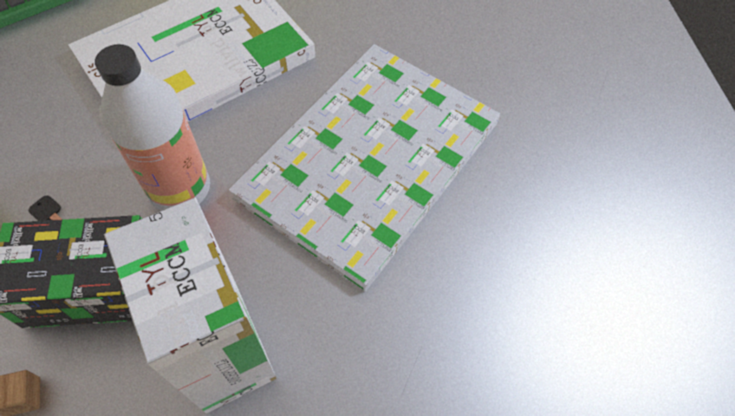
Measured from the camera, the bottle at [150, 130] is 18 inches away.
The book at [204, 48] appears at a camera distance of 26 inches.
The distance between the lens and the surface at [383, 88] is 25 inches.
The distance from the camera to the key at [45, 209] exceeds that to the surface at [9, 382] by 4 inches.
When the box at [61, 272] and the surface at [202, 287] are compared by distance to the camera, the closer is the surface at [202, 287].
